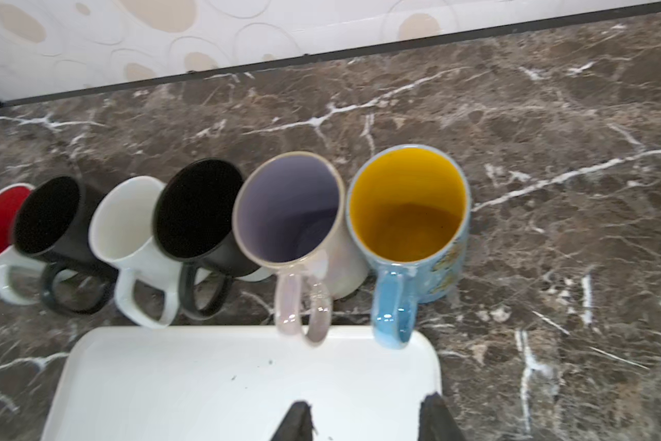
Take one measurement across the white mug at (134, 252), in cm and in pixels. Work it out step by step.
True span ≈ 13.4 cm
Edge pixels: (121, 183), (150, 328)
Span in pixels = √((150 − 121)² + (328 − 183)²) = 148 px
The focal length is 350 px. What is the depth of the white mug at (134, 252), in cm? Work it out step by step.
Distance = focal length × true span / span in pixels = 350 × 13.4 / 148 = 31.7 cm
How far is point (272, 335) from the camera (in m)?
0.33
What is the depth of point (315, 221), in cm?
35.8
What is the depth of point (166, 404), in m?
0.33
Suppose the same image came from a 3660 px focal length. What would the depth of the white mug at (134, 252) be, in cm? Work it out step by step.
Distance = focal length × true span / span in pixels = 3660 × 13.4 / 148 = 331.4 cm
